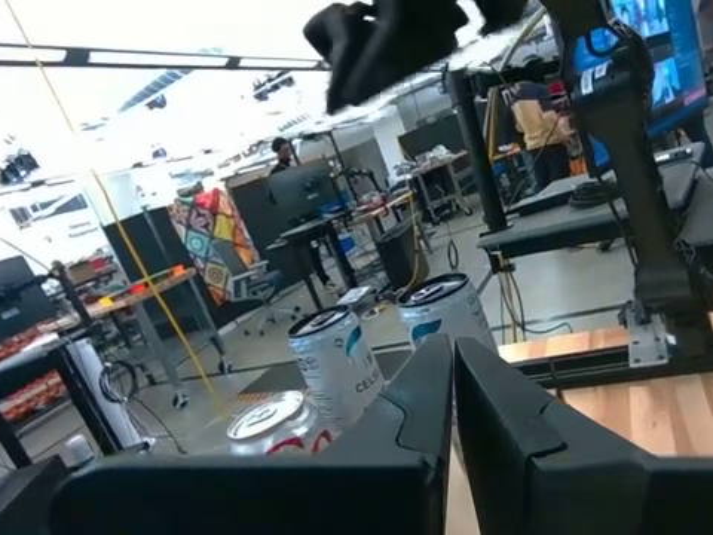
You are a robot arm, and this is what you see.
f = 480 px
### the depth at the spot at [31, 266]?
approximately 3034 mm

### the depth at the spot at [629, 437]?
approximately 534 mm

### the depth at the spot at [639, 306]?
approximately 754 mm

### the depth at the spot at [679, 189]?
approximately 1004 mm

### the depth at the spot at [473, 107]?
approximately 1119 mm

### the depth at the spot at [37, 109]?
approximately 4876 mm

